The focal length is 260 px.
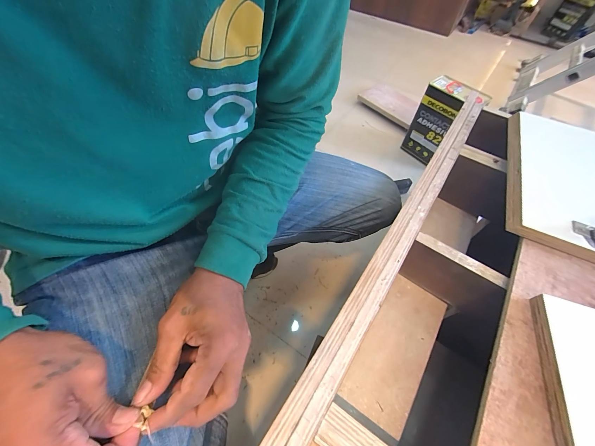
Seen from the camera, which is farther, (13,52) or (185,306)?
(185,306)

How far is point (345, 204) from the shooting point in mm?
464

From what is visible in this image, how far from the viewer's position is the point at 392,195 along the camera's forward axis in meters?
0.49

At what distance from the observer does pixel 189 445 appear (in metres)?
0.26

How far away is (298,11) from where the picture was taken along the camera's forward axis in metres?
0.22

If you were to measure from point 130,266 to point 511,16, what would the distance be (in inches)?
90.40

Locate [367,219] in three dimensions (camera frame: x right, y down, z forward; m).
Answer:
(0.130, -0.007, 0.485)

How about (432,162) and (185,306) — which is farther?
(432,162)

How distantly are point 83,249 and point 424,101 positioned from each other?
91.2 cm

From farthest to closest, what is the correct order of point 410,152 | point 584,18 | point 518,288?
point 584,18 > point 410,152 > point 518,288

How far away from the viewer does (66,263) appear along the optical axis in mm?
296

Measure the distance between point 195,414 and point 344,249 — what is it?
0.54 m

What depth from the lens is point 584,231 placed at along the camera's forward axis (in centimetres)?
35.8

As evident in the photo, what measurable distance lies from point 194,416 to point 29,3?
310 mm

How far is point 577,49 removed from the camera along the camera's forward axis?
41.18 inches

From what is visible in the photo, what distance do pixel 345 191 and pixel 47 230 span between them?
0.39 m

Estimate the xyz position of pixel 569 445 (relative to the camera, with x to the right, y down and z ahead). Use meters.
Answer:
(0.243, 0.199, 0.234)

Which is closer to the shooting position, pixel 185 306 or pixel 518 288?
pixel 185 306

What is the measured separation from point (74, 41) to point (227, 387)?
282 mm

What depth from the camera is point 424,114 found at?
83.1cm

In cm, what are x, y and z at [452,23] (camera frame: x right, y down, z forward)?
(85.9, -110.5, 144.6)

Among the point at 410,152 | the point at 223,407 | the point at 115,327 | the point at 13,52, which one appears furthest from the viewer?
the point at 410,152

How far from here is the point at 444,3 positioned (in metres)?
1.39
